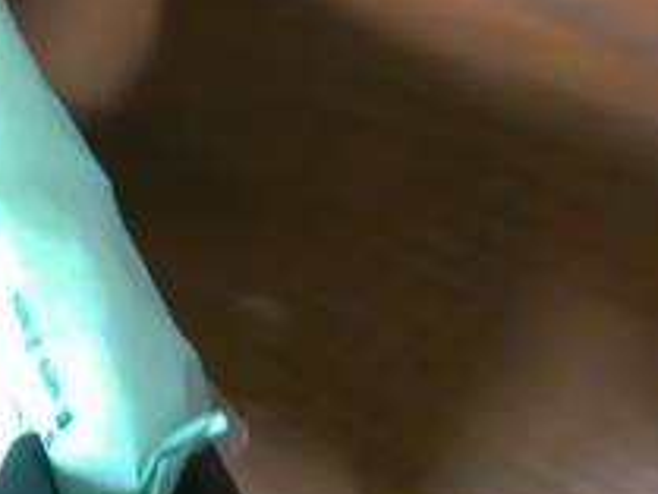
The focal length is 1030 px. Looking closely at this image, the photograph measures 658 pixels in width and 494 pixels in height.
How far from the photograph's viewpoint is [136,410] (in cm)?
8.5

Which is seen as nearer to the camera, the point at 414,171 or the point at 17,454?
the point at 17,454

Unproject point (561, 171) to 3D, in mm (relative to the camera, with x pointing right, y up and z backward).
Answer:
(34, 12, -168)

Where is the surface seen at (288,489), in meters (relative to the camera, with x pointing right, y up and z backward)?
(-0.008, -0.040, -0.176)

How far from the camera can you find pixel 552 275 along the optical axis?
167 mm

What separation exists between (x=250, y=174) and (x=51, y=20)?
0.058m

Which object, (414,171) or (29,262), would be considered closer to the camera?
(29,262)

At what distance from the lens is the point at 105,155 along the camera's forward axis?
0.196 metres

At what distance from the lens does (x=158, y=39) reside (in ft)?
0.641

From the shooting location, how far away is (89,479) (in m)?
0.082

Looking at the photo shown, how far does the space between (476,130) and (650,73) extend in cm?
2.6

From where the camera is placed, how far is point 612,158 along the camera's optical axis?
0.543 feet

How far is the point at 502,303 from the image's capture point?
168 millimetres

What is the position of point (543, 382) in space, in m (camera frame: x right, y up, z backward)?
(0.030, -0.019, -0.165)

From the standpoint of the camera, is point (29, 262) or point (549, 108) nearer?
point (29, 262)

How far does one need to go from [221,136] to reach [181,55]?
0.76 inches

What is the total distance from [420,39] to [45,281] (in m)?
0.102

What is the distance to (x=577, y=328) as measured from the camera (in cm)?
16.5

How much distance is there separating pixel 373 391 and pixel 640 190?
0.166 ft

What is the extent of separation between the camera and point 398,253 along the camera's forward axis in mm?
175

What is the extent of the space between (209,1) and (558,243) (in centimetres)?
7.7
